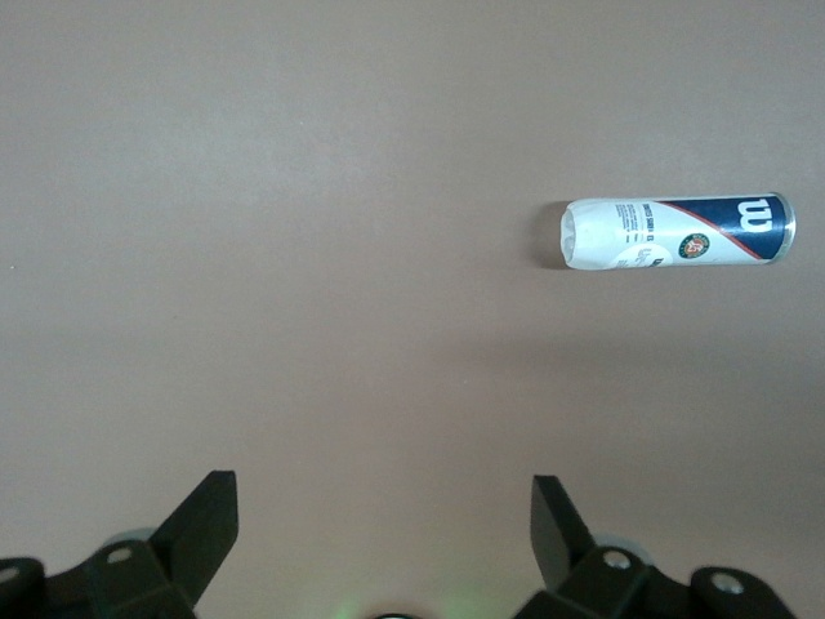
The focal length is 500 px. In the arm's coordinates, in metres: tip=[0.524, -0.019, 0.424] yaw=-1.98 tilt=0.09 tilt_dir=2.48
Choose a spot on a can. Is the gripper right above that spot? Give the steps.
Can: pixel (678, 232)
Spot straight below the gripper: (415, 304)
Offset right in the picture ≈ 0.265 m
Offset up in the picture ≈ 0.079 m
Picture right, in the arm's axes = (cos(yaw), sin(yaw)) = (cos(-1.98), sin(-1.98)) = (-0.398, -0.917)
Picture up, in the arm's axes = (-sin(yaw), cos(yaw)) = (0.917, -0.398)
Move = offset right × picture right + offset up × picture up = 0.265 × (-0.398, -0.917) + 0.079 × (0.917, -0.398) = (-0.033, -0.274) m
Goal = tip + move = (0.524, -0.019) + (-0.033, -0.274) = (0.491, -0.293) m
Length of the move = √((-0.033)² + (-0.274)²) = 0.276 m
Lined up (within 0.02 m)? 0.276 ≥ 0.02, so no
